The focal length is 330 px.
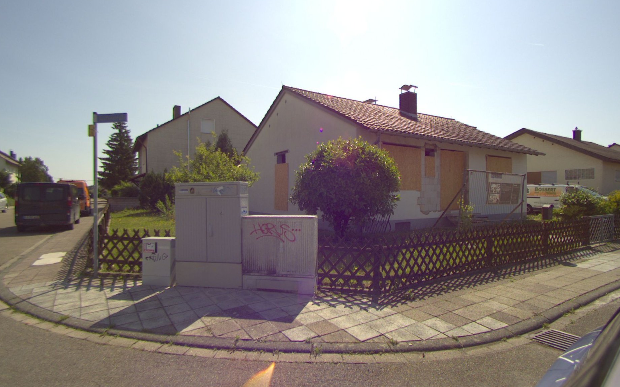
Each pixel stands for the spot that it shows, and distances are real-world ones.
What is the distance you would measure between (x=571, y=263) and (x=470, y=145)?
27.0 feet

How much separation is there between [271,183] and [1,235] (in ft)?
34.3

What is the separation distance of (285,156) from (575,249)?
10463 millimetres

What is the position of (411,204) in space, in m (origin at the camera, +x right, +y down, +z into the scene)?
(3.77, 0.39, 12.47)

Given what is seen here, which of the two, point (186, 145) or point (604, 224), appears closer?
point (604, 224)

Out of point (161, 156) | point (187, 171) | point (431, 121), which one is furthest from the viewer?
point (161, 156)

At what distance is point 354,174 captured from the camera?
781cm

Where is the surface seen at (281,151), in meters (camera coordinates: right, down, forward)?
(-1.35, -1.90, 15.44)

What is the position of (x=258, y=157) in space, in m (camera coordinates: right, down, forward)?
(-2.70, -1.82, 17.43)

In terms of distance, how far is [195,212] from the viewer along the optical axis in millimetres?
5157

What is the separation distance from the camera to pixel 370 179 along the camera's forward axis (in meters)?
7.69

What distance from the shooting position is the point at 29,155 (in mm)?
52503

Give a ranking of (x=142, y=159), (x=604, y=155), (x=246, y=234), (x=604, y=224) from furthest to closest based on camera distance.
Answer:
(x=142, y=159)
(x=604, y=155)
(x=604, y=224)
(x=246, y=234)

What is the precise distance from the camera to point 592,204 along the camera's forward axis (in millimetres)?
11680

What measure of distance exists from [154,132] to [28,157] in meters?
40.0

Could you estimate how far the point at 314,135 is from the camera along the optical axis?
13.1m

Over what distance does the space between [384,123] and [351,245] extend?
5.14 meters

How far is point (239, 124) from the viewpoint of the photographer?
3207 centimetres

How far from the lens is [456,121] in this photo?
65.7ft

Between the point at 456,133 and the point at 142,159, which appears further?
the point at 142,159

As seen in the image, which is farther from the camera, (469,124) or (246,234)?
(469,124)

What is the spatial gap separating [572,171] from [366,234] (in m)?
23.6

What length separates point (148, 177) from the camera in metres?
20.5
